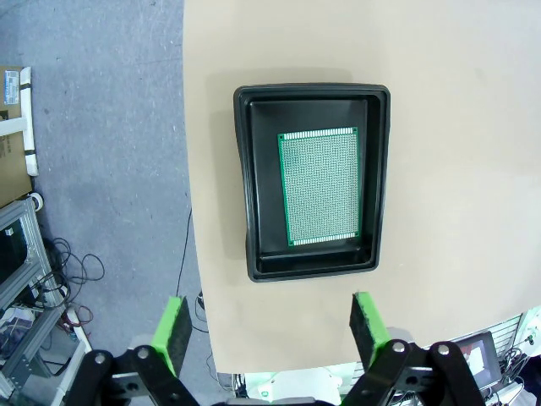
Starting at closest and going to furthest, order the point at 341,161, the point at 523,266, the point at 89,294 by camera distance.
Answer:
1. the point at 341,161
2. the point at 523,266
3. the point at 89,294

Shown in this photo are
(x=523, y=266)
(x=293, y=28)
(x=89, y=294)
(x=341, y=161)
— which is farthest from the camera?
(x=89, y=294)

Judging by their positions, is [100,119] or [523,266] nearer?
[523,266]

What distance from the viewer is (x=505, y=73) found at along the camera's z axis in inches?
10.87

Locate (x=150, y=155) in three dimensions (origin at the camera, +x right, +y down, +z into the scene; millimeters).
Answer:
(-475, -202, 1122)

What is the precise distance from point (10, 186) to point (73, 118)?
402 mm

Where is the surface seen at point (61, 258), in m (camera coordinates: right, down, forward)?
(-1.043, 0.258, 1.247)

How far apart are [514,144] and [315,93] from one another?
0.975ft

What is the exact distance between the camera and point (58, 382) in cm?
128.2

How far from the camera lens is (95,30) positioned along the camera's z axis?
918 millimetres

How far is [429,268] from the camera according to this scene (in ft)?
1.176

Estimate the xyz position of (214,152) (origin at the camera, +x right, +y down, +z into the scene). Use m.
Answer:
(-0.054, -0.052, 0.287)

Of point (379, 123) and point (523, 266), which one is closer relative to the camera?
point (379, 123)

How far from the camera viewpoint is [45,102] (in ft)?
3.245

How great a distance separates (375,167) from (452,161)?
118 mm

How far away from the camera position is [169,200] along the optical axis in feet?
3.922

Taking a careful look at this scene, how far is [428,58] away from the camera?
0.268 m

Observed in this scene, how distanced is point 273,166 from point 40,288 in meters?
1.396

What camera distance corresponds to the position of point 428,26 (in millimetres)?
256

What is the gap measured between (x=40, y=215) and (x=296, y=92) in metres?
1.458

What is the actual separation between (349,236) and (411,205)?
0.269ft

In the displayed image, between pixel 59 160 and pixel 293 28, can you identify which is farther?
pixel 59 160

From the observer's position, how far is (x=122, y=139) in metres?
1.091
